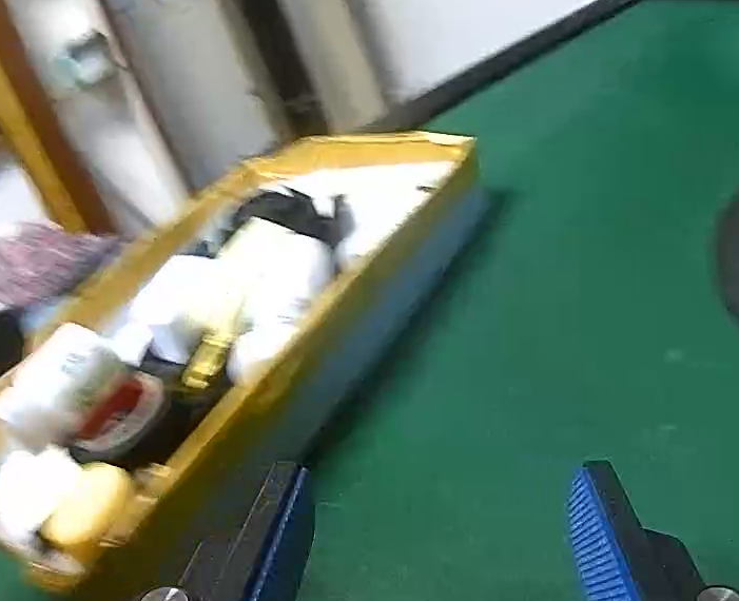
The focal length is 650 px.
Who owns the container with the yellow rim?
The photo can't show who owns it.

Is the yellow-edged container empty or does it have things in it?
It has many things in it.

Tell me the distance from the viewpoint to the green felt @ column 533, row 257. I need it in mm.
293 mm

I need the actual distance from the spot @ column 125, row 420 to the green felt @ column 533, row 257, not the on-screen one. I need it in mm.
192 mm

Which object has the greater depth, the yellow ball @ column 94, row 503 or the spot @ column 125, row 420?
the spot @ column 125, row 420

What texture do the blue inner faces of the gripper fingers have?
They have a ridged texture made of parallel lines.

